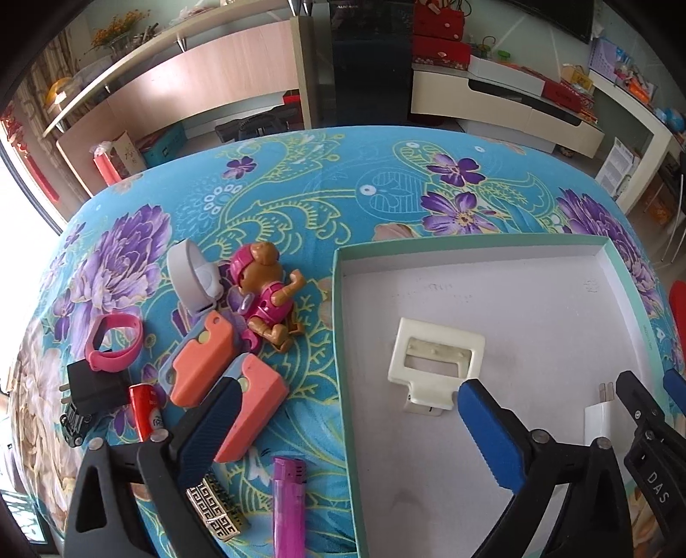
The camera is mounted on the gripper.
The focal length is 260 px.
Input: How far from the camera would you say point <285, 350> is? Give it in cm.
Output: 17.3 cm
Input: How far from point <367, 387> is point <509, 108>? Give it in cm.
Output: 145.2 cm
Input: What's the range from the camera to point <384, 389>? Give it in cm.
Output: 15.5 cm
